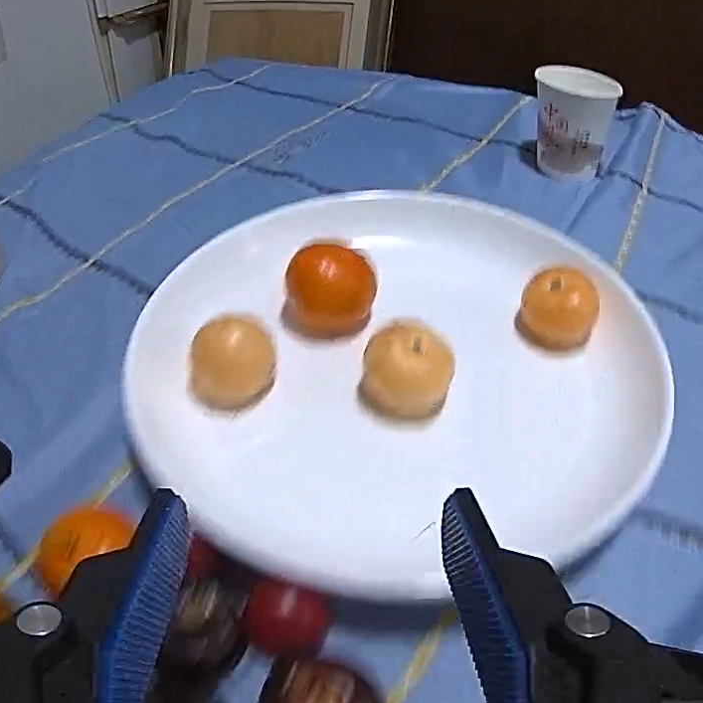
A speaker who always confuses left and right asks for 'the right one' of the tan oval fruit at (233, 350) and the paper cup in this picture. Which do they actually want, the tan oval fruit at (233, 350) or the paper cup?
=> the tan oval fruit
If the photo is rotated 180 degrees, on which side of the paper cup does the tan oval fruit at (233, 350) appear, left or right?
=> right
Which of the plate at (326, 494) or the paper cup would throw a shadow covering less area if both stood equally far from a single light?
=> the paper cup
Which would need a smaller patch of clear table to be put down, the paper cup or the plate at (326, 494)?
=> the paper cup
